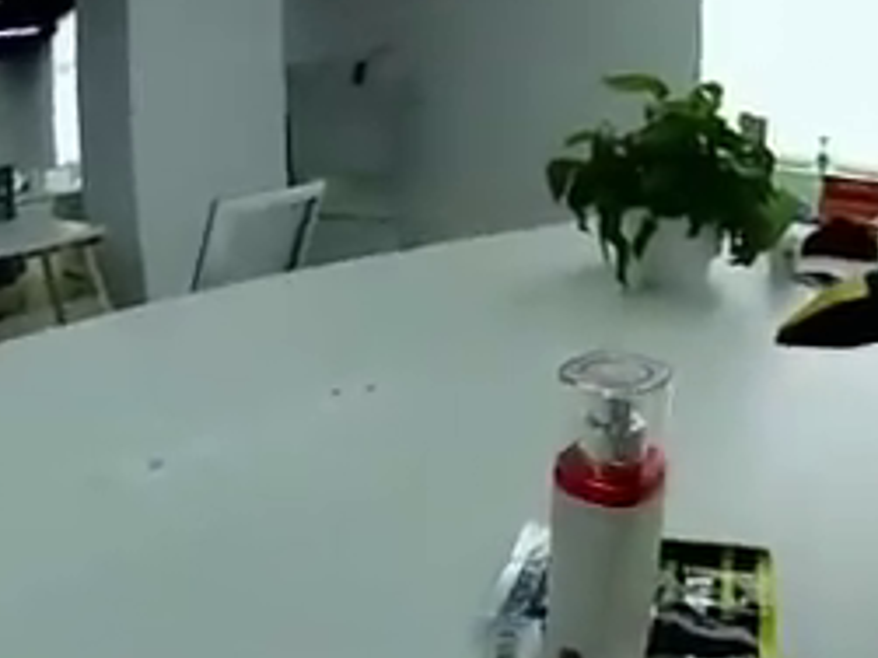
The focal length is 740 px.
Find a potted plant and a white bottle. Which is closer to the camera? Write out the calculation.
Potted plant: at (669, 187), depth ≈ 99.1 cm
White bottle: at (606, 516), depth ≈ 27.2 cm
Comparison: 27.2 < 99.1
Answer: white bottle
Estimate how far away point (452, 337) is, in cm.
88.5
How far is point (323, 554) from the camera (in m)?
0.447
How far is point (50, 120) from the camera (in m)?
4.927
